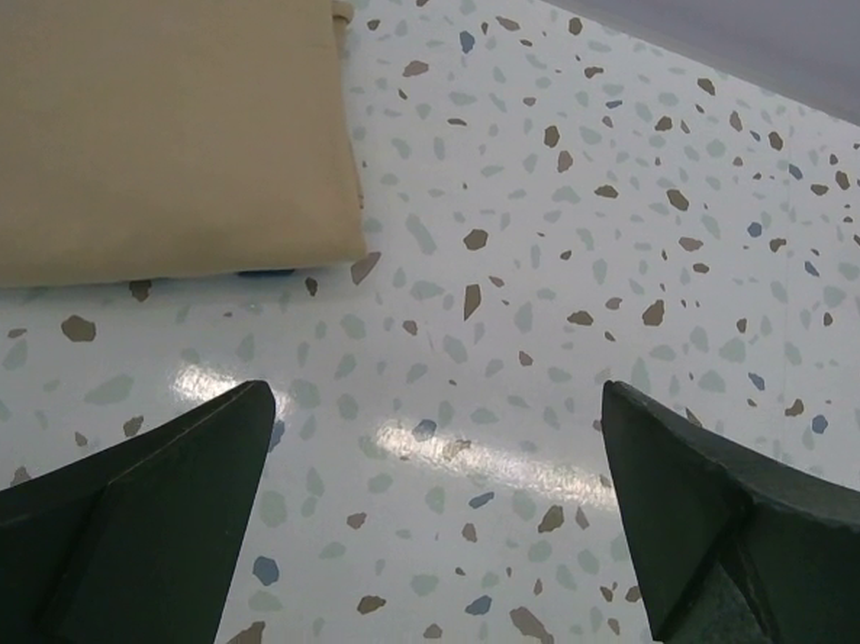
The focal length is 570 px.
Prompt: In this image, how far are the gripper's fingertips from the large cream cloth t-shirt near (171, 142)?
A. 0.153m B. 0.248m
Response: B.

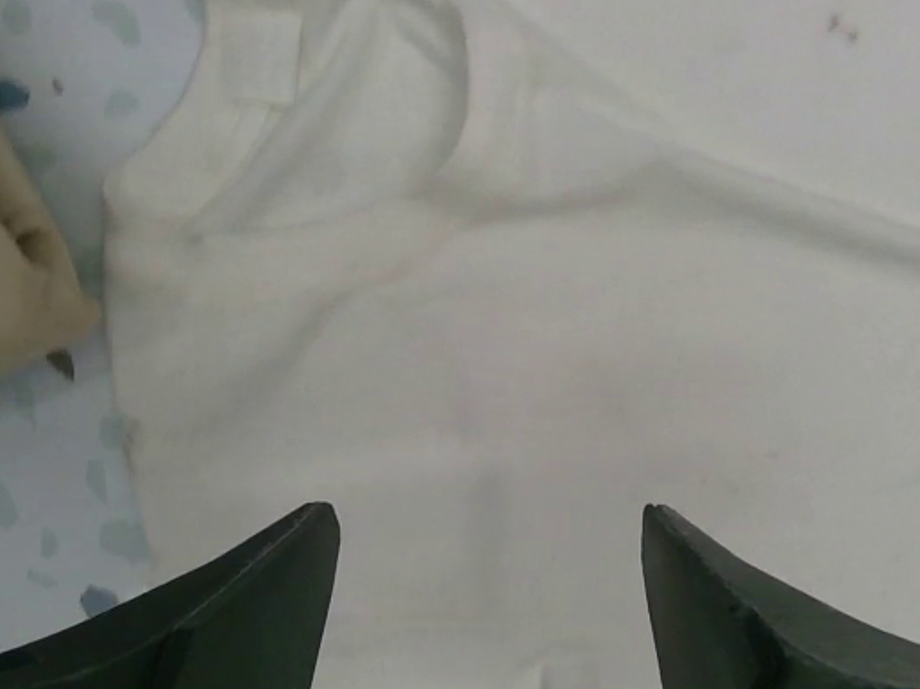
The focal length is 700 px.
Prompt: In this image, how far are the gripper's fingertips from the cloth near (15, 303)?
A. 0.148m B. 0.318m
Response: A.

